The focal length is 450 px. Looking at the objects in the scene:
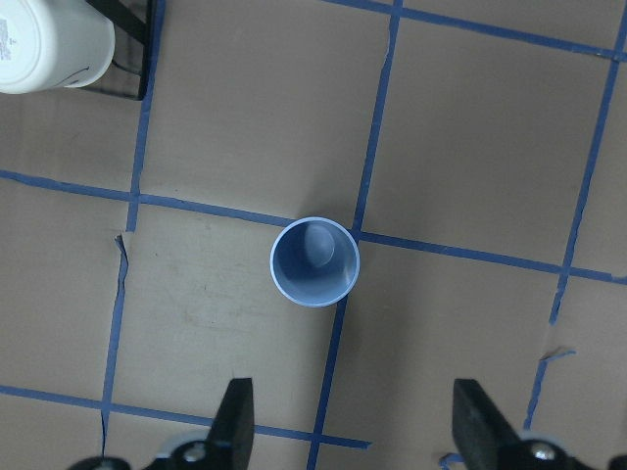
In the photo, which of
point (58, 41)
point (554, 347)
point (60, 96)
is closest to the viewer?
point (58, 41)

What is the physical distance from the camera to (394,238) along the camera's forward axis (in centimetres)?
50.1

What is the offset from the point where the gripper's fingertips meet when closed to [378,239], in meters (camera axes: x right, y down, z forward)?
(0.055, -0.053, 0.340)

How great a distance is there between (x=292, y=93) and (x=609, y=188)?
1.197 feet

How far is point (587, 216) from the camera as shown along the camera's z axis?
1.653 ft

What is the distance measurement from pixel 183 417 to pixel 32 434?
0.173 metres

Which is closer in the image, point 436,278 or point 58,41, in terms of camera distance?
point 58,41

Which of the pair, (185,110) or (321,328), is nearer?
(185,110)

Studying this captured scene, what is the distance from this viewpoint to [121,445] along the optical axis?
0.517 metres

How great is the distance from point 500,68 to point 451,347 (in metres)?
0.311

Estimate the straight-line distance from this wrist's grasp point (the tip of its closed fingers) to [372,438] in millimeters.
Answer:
410

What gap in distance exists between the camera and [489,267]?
1.665 ft

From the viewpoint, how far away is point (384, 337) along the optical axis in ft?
1.684

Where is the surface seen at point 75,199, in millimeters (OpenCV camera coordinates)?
(-259, -38, 485)

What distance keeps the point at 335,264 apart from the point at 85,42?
30.5cm

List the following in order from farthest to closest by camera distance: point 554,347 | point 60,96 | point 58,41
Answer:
point 554,347 > point 60,96 > point 58,41

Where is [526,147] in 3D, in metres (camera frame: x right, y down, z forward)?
(0.227, -0.095, 0.493)

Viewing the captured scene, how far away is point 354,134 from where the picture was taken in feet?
1.596

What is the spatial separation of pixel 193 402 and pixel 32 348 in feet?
0.616

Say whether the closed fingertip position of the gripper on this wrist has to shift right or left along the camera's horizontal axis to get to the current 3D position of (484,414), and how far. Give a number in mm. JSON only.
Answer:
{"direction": "right", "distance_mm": 35}

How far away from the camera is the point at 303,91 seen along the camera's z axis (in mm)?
480

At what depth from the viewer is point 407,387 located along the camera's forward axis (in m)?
0.520

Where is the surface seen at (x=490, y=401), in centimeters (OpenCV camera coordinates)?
(5.1, 5.0, 13.4)

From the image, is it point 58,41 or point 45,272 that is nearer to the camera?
point 58,41

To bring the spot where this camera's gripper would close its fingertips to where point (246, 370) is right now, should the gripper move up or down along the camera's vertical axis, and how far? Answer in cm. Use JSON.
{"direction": "down", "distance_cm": 9.6}

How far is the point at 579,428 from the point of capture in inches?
20.96

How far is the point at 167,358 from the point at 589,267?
486 mm
